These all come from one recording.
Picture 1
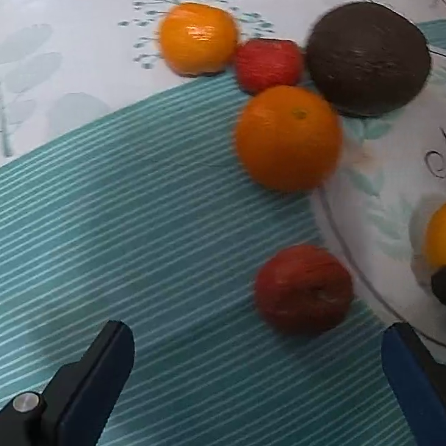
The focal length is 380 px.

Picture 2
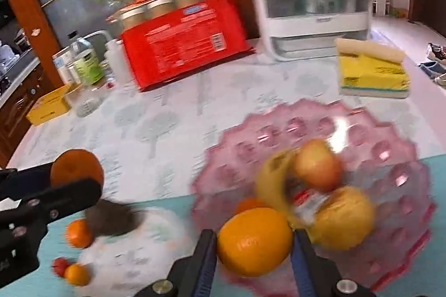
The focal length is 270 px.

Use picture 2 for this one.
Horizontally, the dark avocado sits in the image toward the left.
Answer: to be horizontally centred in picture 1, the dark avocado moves left.
